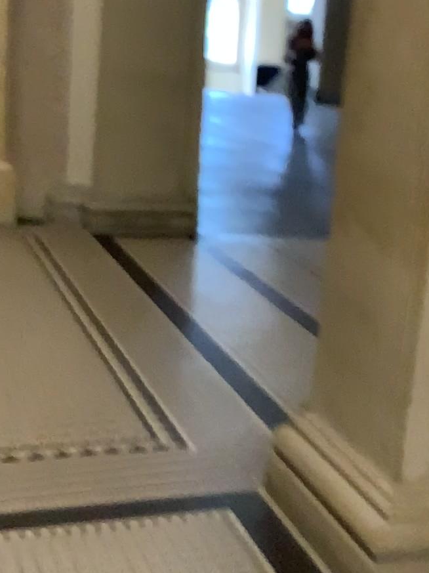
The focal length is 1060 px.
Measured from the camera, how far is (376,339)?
2700 millimetres

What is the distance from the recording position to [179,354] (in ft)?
14.5

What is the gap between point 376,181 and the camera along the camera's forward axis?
268cm

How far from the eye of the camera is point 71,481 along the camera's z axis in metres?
3.18

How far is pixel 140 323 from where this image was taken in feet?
15.7

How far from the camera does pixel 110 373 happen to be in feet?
13.6

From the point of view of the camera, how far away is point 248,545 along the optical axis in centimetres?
286

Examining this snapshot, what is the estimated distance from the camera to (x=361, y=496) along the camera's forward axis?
267cm
